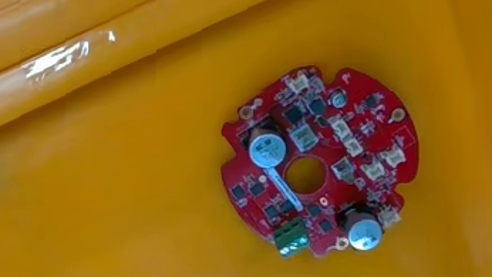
**How broad is the round red circuit board at (337, 141)?**
roughly 0.090 m

**For this image, determine the depth of the round red circuit board at (337, 141).**
roughly 0.255 m

